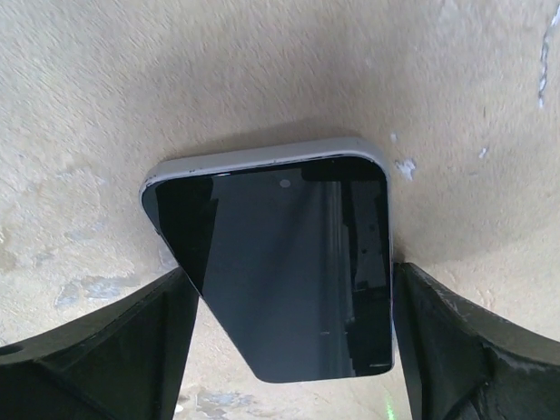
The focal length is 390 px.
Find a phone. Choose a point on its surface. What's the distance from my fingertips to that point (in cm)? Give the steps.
Where the fingertips would meet: at (296, 271), depth ~ 14.8 cm
Phone: at (270, 215), depth ~ 11.8 cm
Forward = object depth - fingertip depth = 11.8 - 14.8 = -3.0 cm
Right of the fingertips ~ -0.6 cm
Down from the fingertips ~ -2.2 cm
Straight-line distance = sqrt(forward**2 + right**2 + down**2) = sqrt((-3.0)**2 + (-0.6)**2 + (-2.2)**2) = 3.8 cm
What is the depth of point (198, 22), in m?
0.085
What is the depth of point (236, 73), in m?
0.094
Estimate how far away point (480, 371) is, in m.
0.070
